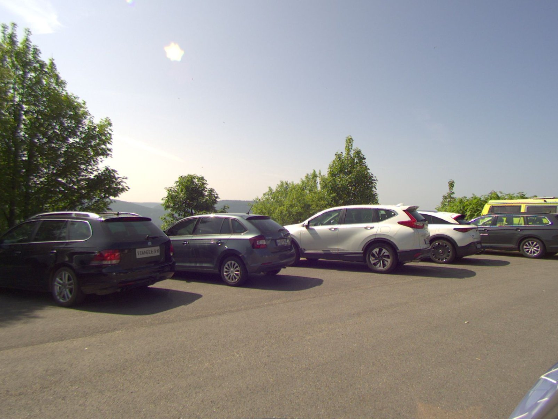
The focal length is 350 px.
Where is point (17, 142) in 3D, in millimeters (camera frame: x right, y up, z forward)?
(-9539, 2332, 12455)

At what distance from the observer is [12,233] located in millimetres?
6302

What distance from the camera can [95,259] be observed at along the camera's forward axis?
17.4 feet

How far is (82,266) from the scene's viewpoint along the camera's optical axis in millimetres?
5400

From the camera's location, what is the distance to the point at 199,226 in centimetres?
762

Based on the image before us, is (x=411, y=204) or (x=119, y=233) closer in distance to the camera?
(x=119, y=233)

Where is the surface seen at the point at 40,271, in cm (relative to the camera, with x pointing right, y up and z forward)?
(-398, -99, 575)

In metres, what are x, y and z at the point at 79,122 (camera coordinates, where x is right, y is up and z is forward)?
(-8.26, 3.46, 14.19)

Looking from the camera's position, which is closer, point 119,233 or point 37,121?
point 119,233

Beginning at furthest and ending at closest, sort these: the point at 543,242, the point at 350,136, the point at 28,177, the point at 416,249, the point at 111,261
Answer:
the point at 350,136 → the point at 28,177 → the point at 543,242 → the point at 416,249 → the point at 111,261

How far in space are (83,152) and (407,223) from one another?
45.8ft

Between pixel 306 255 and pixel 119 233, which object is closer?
pixel 119 233

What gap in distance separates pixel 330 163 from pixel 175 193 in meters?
9.53

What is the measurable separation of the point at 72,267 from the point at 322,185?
13070 mm

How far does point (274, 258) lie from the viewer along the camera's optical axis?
692 centimetres

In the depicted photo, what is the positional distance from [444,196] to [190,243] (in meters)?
20.8

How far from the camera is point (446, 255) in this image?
9.99m

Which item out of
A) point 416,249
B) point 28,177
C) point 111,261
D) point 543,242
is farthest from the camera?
point 28,177

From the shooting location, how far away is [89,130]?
15134 millimetres

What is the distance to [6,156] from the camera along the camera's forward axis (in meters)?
12.5

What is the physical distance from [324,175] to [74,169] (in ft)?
38.8

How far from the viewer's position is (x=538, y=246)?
11.1 m

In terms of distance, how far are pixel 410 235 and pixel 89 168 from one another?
39.7 feet
